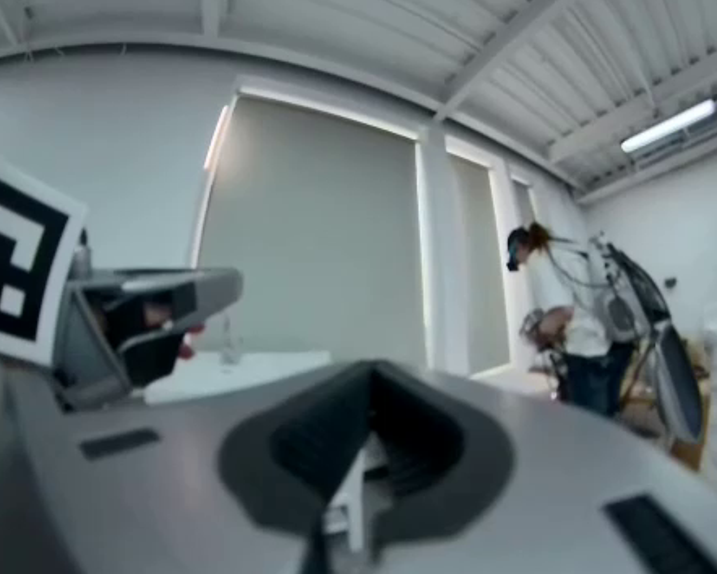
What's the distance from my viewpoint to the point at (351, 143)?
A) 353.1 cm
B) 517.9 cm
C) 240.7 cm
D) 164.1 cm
D
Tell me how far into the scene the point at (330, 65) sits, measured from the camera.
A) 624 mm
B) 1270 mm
B
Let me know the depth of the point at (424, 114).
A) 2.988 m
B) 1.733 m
B
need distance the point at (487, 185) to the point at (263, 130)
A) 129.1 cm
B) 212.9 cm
B
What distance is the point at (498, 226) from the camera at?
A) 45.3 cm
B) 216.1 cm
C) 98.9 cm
B
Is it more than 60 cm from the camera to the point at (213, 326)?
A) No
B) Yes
B
